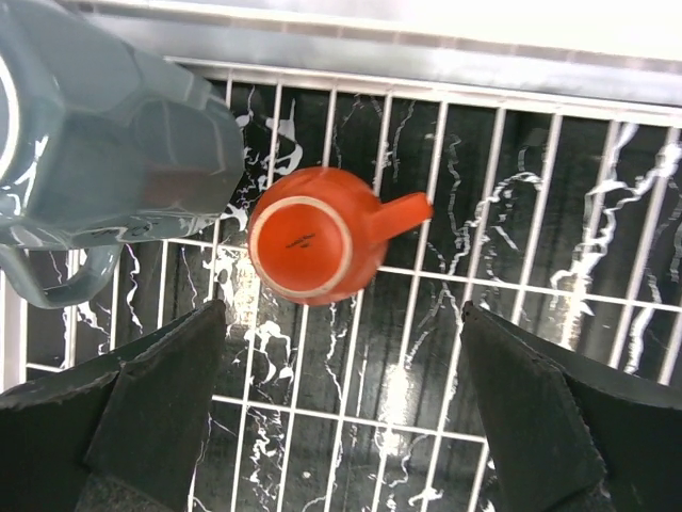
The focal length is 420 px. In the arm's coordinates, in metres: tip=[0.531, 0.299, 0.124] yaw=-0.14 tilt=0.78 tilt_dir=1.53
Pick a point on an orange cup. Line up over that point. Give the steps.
Orange cup: pixel (309, 248)
Where the gripper would land: (346, 302)
Gap right in the image ≈ -0.012 m
Gap up in the image ≈ 0.023 m
Image right, in the arm's axes = (cos(yaw), sin(yaw)) = (cos(-0.14), sin(-0.14)) = (0.990, -0.140)
Image up, in the arm's axes = (-sin(yaw), cos(yaw)) = (0.140, 0.990)
Move = gap right × image right + gap up × image up = -0.012 × (0.990, -0.140) + 0.023 × (0.140, 0.990) = (-0.009, 0.024) m
Target = tip + move = (0.531, 0.299) + (-0.009, 0.024) = (0.522, 0.323) m
Length of the move = √((-0.009)² + 0.024²) = 0.026 m
Lined up to begin with (within 0.02 m)? 0.026 ≥ 0.02, so no
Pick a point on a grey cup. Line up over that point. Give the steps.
Grey cup: pixel (107, 139)
Where the gripper would land: (346, 302)
Gap right in the image ≈ -0.061 m
Gap up in the image ≈ 0.057 m
Image right, in the arm's axes = (cos(yaw), sin(yaw)) = (cos(-0.14), sin(-0.14)) = (0.990, -0.140)
Image up, in the arm's axes = (-sin(yaw), cos(yaw)) = (0.140, 0.990)
Move = gap right × image right + gap up × image up = -0.061 × (0.990, -0.140) + 0.057 × (0.140, 0.990) = (-0.052, 0.065) m
Target = tip + move = (0.531, 0.299) + (-0.052, 0.065) = (0.479, 0.364) m
Length of the move = √((-0.052)² + 0.065²) = 0.083 m
Lined up to begin with (within 0.02 m)? 0.083 ≥ 0.02, so no
